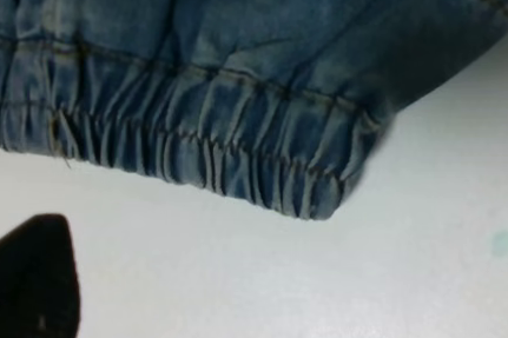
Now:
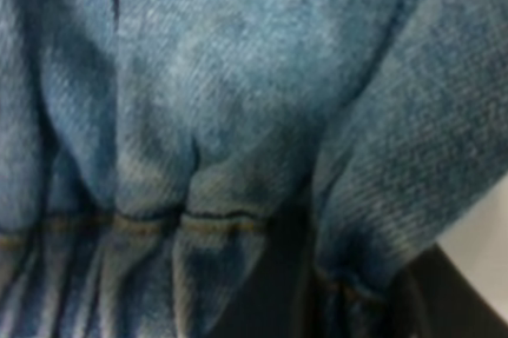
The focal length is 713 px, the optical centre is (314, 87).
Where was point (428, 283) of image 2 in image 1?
on the gripper
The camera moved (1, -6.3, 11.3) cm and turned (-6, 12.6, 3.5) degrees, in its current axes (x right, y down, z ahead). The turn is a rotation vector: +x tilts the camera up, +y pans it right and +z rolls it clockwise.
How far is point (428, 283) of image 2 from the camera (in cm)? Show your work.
Same point in image 1: it moves with the camera, so can't triangulate
Depth ≈ 9.3 cm
